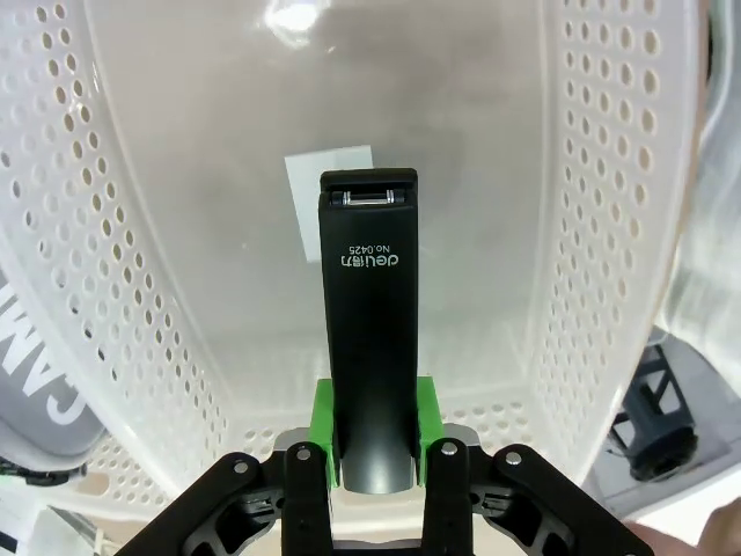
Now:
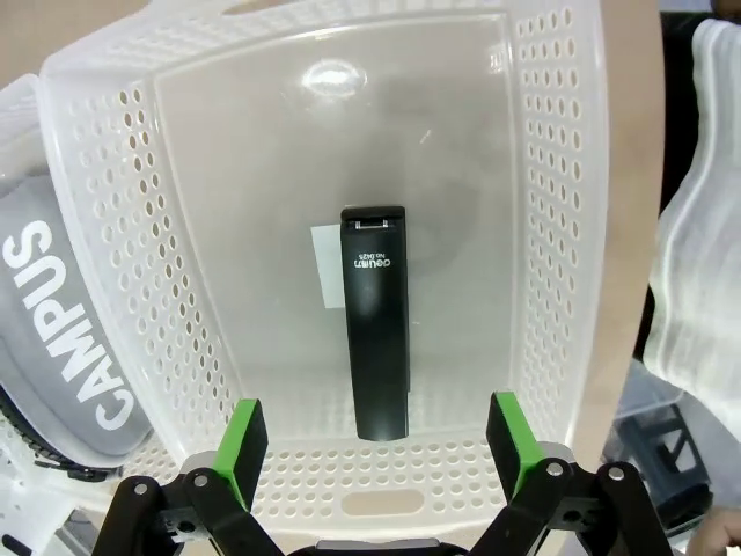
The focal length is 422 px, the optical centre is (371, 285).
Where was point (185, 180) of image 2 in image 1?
[122, 109]
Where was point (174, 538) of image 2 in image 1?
on the gripper
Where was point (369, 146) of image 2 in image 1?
[362, 48]
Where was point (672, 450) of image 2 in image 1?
[654, 390]
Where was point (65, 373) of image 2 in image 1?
[6, 364]
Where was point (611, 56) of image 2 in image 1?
out of view
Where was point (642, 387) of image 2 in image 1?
hidden
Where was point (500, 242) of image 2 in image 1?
[527, 174]
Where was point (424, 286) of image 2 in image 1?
[432, 229]
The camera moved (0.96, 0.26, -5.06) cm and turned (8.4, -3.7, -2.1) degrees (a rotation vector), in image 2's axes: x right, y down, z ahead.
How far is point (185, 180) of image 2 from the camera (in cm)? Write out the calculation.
Same point in image 1: (122, 109)
Lens distortion: too large to triangulate
Depth: about 20.9 cm
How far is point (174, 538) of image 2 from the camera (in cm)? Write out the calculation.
Same point in image 1: it moves with the camera, so can't triangulate
Depth: about 8.7 cm
